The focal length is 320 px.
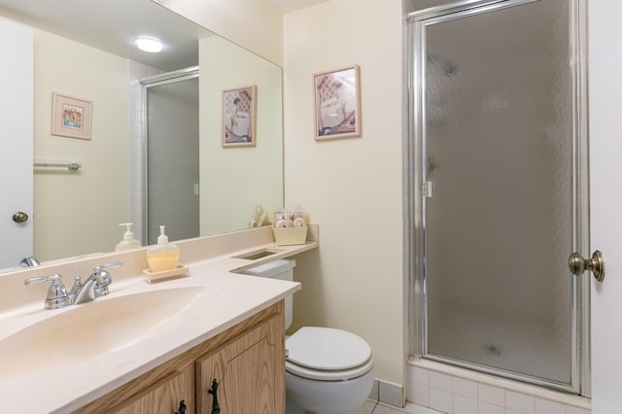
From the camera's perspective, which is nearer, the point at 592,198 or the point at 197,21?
the point at 592,198

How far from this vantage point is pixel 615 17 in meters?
0.68

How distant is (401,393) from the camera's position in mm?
1690

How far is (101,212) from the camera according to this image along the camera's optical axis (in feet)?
3.73

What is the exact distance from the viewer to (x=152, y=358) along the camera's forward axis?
2.03 feet

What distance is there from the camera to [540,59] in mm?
1531

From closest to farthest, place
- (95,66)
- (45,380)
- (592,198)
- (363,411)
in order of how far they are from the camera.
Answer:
1. (45,380)
2. (592,198)
3. (95,66)
4. (363,411)

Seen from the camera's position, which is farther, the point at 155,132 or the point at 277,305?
the point at 155,132

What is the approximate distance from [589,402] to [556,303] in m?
0.42

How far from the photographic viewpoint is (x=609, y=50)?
2.35ft

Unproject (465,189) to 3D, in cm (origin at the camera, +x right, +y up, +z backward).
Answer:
(81, 9, -170)

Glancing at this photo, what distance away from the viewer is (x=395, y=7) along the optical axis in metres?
1.67

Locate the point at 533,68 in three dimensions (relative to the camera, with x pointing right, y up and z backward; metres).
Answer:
(1.07, 0.66, -1.55)

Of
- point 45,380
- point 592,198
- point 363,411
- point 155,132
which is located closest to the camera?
point 45,380

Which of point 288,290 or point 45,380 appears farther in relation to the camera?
point 288,290

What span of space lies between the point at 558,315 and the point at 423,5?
5.61 feet

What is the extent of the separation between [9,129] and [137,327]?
663 millimetres

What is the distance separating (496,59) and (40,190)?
6.52 ft

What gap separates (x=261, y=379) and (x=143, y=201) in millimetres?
807

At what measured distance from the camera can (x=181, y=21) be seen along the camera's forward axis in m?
1.40

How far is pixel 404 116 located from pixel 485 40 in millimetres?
535

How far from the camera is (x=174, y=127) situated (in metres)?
1.44

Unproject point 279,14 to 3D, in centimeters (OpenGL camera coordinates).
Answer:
(-19, 119, -199)
